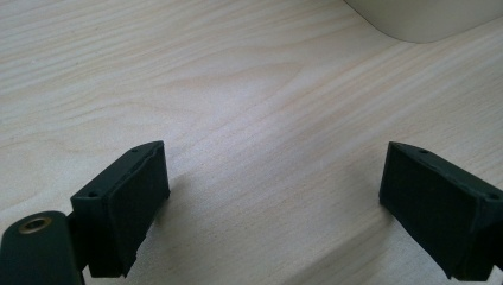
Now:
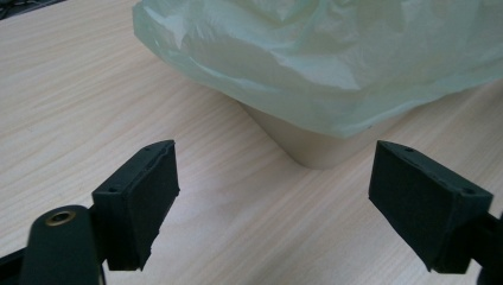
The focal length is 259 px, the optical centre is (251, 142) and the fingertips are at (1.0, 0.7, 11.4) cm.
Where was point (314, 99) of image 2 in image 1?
out of view
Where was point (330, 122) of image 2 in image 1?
out of view
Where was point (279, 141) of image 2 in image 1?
[356, 7]
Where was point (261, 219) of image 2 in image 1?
[328, 85]
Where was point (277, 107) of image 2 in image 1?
out of view
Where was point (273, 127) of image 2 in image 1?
out of view
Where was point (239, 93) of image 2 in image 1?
out of view
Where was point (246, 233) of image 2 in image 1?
[306, 97]
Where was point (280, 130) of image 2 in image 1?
out of view
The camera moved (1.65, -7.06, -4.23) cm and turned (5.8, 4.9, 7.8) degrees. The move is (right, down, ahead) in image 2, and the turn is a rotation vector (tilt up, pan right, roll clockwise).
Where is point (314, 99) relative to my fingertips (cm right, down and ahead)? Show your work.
Match in image 1: out of view, so can't triangulate
Depth by eye ≈ 13.3 cm
Right of the camera = (x − centre x) × depth ÷ focal length = (314 − 251) × 13.3 ÷ 259 = 3.2 cm
Down from the camera = (y − centre y) × depth ÷ focal length = (99 − 142) × 13.3 ÷ 259 = -2.2 cm
Offset = (right, down, depth) − fingertips = (3.2, -2.2, 13.3) − (1.0, 0.7, 11.4) = (2.2, -2.9, 1.9) cm
Between the fingers? no
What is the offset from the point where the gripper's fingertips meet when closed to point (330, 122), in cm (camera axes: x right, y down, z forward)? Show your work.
Match in image 1: out of view, so can't triangulate
Depth by eye ≈ 13.9 cm
Right of the camera = (x − centre x) × depth ÷ focal length = (330 − 251) × 13.9 ÷ 259 = 4.2 cm
Down from the camera = (y − centre y) × depth ÷ focal length = (122 − 142) × 13.9 ÷ 259 = -1.1 cm
Offset = (right, down, depth) − fingertips = (4.2, -1.1, 13.9) − (1.0, 0.7, 11.4) = (3.2, -1.8, 2.5) cm
Between the fingers? no
